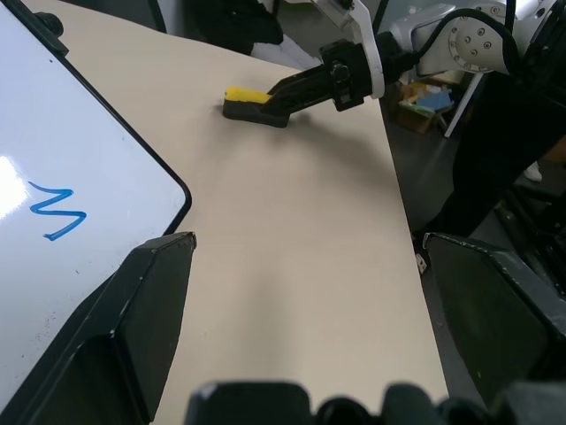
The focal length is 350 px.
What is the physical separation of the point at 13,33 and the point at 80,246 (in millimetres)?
114

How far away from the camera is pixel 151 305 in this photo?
0.227 feet

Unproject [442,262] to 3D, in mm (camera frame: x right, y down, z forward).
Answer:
(44, 12, 94)

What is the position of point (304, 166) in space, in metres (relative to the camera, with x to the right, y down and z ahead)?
(0.020, -0.044, 0.306)

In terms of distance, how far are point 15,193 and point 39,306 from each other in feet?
0.160

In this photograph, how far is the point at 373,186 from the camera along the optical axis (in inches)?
12.16

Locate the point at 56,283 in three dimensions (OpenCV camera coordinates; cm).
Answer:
(-9.2, 2.7, 13.9)

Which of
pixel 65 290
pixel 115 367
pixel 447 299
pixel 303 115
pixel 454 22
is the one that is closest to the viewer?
pixel 115 367

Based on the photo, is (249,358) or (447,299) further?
(249,358)

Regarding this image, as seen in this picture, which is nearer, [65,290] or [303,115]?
[65,290]

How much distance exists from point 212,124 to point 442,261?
0.901ft

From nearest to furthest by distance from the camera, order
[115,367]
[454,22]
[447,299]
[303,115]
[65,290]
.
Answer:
[115,367] → [447,299] → [65,290] → [454,22] → [303,115]

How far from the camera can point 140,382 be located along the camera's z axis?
6.4 centimetres

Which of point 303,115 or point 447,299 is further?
point 303,115

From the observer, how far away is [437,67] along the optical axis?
311 mm

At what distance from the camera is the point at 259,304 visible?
0.186 meters

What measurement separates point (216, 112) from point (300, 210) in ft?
0.509

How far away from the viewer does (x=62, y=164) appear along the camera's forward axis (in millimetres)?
164

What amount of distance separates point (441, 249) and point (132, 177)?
16.6cm

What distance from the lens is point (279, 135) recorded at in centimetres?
34.2

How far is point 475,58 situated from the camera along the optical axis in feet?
0.933

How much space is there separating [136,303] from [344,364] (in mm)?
134

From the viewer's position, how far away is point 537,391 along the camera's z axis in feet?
0.167
